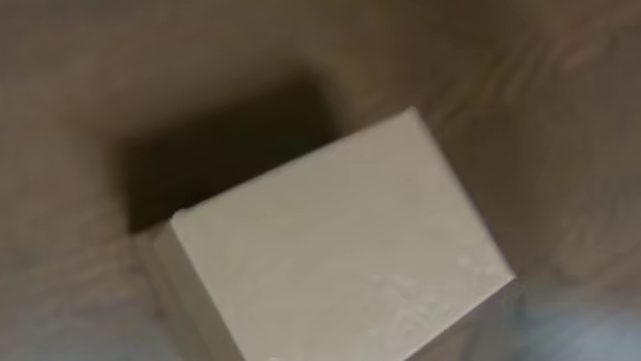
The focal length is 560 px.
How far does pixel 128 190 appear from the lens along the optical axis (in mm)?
393

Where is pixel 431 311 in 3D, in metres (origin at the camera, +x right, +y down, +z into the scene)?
(0.071, 0.086, 0.372)

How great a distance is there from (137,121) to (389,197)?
7.46 inches

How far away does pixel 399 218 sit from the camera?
1.281ft

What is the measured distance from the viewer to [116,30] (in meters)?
0.409

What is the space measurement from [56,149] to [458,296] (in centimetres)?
29.3

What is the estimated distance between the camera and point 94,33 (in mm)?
399

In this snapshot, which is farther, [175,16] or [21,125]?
[175,16]

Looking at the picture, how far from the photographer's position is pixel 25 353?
1.106 feet

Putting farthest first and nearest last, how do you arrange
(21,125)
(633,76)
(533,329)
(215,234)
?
1. (633,76)
2. (533,329)
3. (21,125)
4. (215,234)

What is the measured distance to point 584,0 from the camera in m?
0.727

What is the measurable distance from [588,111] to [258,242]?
1.694ft

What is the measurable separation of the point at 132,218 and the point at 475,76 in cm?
38.5

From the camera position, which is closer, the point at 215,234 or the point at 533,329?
the point at 215,234

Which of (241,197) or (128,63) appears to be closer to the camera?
(241,197)

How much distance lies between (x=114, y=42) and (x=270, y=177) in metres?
0.169

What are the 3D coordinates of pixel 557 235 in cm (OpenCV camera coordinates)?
(25.2, 6.1, 63.4)

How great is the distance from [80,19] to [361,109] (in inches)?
9.73

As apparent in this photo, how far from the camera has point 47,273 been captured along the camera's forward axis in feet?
1.159

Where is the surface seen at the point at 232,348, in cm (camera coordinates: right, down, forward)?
(-5.2, 9.8, 31.7)

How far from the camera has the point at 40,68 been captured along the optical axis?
0.375m

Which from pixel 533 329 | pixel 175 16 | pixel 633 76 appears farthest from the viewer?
pixel 633 76

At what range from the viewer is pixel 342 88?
51.0 cm
